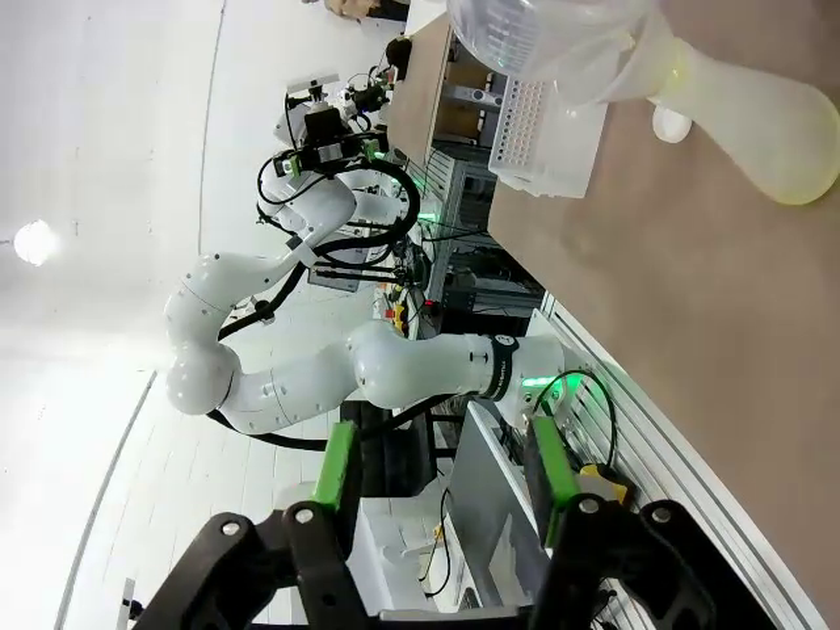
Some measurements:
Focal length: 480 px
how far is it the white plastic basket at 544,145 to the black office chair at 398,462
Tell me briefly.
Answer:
Around 2.274 m.
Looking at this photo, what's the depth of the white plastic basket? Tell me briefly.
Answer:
Maybe 0.735 m.
